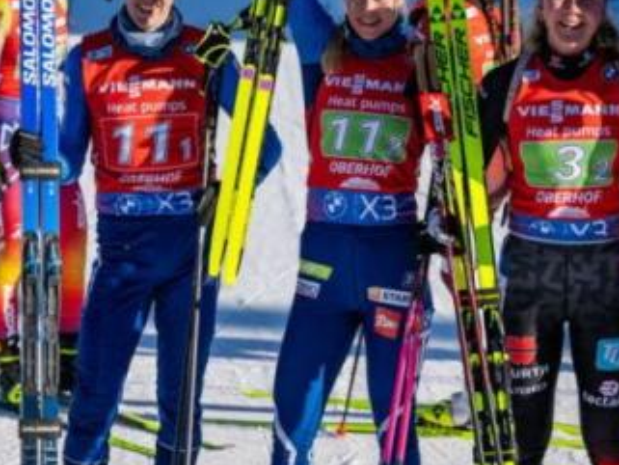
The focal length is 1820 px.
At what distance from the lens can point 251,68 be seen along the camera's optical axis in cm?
494

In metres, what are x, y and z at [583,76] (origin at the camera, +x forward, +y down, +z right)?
(4.90, -0.42, 0.73)

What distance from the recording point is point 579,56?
4911 millimetres

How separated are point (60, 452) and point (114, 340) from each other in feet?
1.29

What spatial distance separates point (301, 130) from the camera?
14008mm

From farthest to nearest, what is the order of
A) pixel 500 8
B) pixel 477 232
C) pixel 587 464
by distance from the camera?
pixel 500 8
pixel 587 464
pixel 477 232

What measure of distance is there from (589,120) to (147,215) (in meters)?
1.31

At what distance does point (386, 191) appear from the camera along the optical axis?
515 cm

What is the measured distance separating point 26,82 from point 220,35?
56cm

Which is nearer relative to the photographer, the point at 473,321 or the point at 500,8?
the point at 473,321

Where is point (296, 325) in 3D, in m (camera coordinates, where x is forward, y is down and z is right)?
(5.19, 0.26, -0.04)

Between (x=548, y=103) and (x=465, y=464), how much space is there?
2302 millimetres

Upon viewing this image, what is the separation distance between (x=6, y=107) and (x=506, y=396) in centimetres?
317

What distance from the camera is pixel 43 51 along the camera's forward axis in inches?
194

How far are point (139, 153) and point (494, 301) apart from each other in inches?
46.5

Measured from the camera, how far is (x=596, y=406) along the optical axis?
16.3 ft

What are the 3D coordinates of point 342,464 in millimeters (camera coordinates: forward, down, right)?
(6749, 855, 120)

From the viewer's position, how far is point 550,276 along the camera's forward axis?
4.92m

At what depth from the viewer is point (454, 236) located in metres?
4.77

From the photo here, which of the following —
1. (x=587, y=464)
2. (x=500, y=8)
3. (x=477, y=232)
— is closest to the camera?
(x=477, y=232)

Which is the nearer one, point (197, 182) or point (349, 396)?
point (197, 182)

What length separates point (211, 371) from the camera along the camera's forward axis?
8.00 meters
